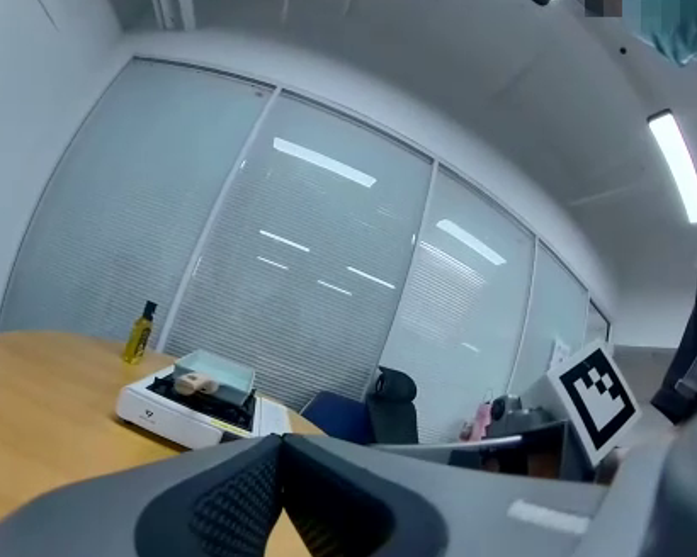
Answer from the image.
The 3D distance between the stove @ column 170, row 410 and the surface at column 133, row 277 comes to 1.03 meters.
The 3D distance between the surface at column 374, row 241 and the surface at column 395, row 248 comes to 0.13 meters.
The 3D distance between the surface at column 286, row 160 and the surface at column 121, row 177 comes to 0.92 meters.
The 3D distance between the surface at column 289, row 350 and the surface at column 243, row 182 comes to 0.91 meters.
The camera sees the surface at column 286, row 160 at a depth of 1.35 meters.
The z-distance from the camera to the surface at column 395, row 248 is 1.49 meters.
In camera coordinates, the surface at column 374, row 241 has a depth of 1.45 meters.
